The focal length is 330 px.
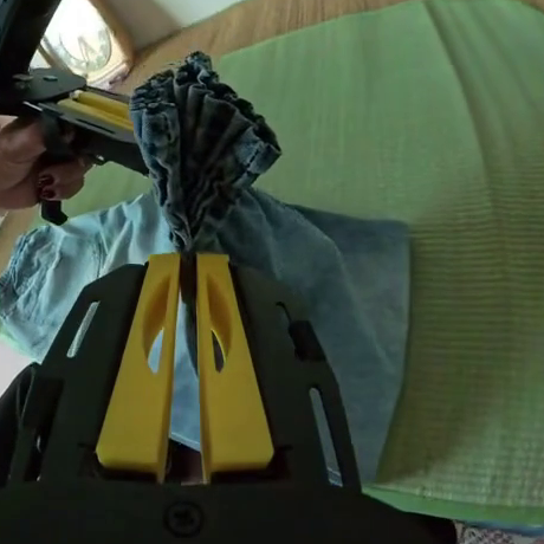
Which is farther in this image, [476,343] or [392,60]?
[392,60]

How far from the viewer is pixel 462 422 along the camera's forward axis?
0.855ft

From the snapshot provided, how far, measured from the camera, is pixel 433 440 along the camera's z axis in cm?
26.3

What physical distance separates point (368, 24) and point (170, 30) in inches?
27.65

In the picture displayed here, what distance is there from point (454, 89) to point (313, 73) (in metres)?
0.241

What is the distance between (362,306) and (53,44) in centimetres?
132.6

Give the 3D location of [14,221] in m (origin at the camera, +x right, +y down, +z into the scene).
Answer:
(-0.798, -0.161, 0.823)

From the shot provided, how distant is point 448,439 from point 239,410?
27.7 cm

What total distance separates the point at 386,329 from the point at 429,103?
1.076ft

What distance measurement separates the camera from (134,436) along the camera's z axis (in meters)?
0.059

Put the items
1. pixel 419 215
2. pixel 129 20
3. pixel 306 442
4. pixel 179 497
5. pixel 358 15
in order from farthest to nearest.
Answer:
pixel 129 20, pixel 358 15, pixel 419 215, pixel 306 442, pixel 179 497

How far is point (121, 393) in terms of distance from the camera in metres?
0.066

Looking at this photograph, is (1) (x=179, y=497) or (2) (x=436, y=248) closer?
(1) (x=179, y=497)

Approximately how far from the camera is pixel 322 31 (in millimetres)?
587

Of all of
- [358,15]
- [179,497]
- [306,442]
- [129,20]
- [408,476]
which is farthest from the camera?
[129,20]

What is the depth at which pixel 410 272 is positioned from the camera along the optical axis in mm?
337

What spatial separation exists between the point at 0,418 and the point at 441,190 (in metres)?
0.707

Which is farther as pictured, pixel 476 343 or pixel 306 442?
pixel 476 343

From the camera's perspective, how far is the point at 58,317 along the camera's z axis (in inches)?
20.05

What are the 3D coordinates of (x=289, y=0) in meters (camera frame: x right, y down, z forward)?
(0.088, -0.694, 0.703)

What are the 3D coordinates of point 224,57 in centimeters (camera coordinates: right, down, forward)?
(-8.8, -50.4, 68.4)

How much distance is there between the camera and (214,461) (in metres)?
0.060

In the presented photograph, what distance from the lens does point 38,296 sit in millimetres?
555
